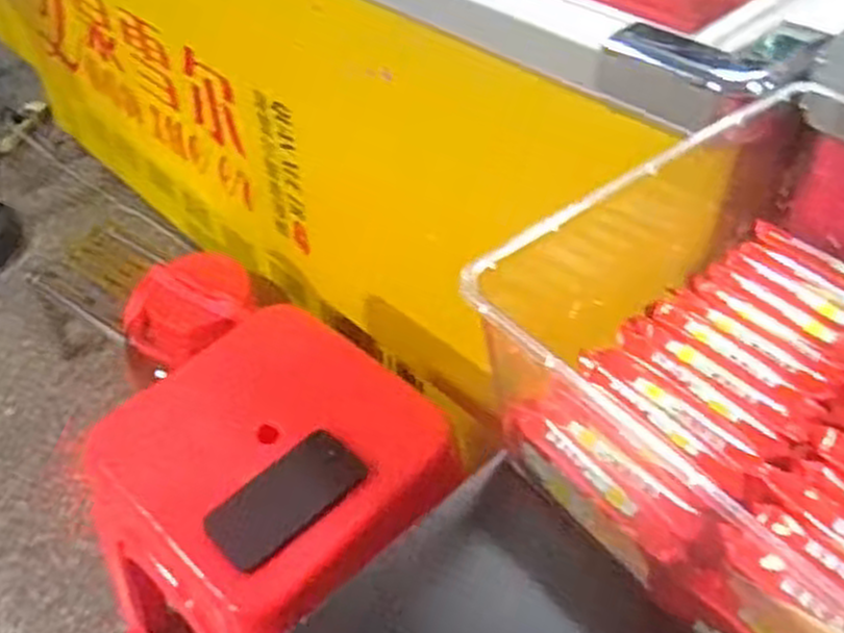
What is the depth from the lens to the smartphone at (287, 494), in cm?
75.8
